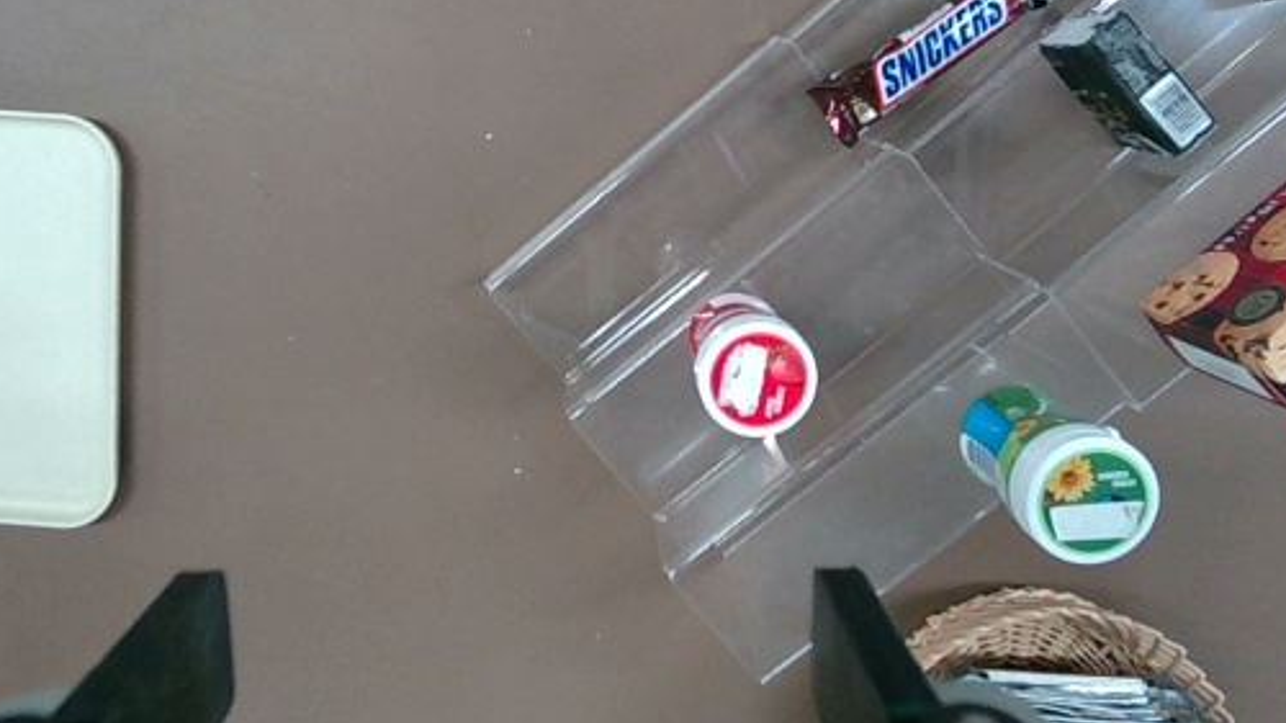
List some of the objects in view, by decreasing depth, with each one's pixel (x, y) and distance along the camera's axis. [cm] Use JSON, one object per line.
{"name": "chocolate candy bar", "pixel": [1109, 63], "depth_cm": 48.2}
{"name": "red labeled white container", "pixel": [754, 374], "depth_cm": 40.8}
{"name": "green labeled white container", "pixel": [1086, 495], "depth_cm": 37.5}

